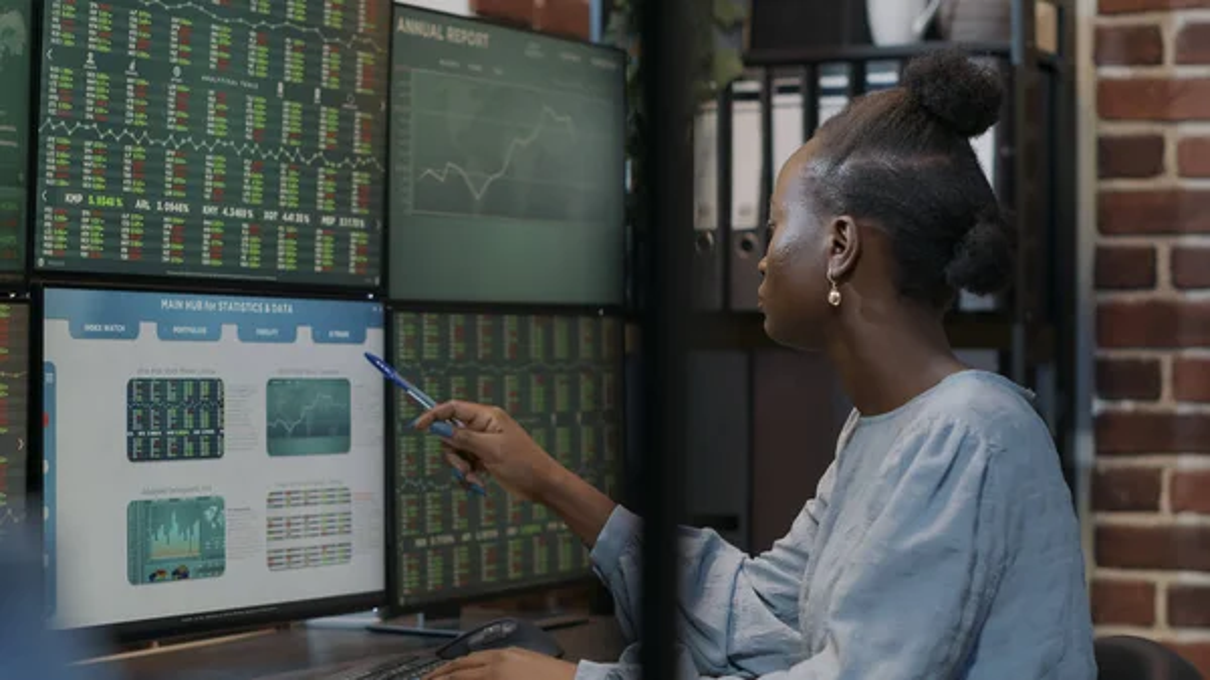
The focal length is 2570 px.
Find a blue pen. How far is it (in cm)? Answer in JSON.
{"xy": [424, 404], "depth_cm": 229.4}
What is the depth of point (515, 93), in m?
2.501
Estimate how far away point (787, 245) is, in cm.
203.3
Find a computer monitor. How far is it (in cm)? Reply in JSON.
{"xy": [212, 459], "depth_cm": 221.3}
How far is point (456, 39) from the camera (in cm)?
244.0
